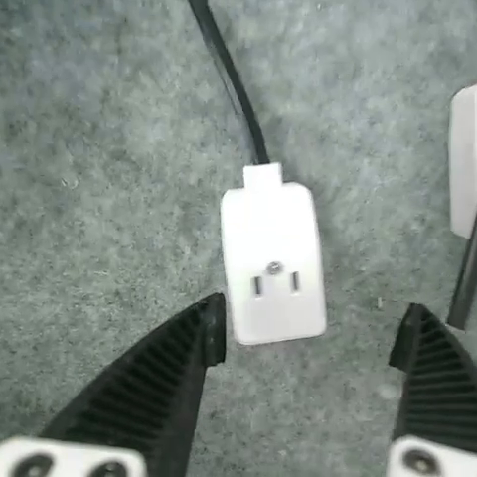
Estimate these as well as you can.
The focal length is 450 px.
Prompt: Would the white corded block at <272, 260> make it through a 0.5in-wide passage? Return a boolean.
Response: False

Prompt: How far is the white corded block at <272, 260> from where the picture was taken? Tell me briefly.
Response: In camera coordinates, the white corded block at <272, 260> has a depth of 128mm.

